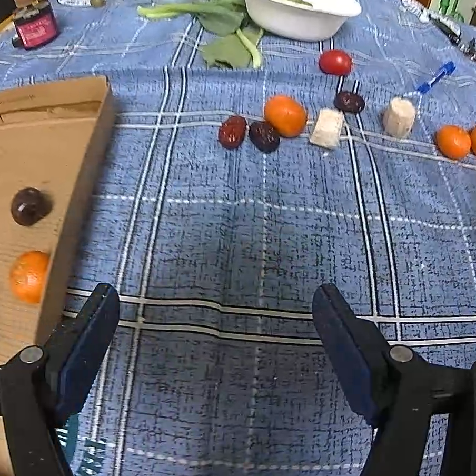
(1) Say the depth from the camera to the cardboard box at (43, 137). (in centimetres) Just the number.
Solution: 25.3
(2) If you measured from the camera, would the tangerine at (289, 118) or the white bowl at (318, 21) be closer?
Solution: tangerine
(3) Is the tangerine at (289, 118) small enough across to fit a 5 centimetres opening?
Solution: yes
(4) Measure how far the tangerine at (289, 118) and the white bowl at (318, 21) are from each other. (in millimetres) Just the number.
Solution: 156
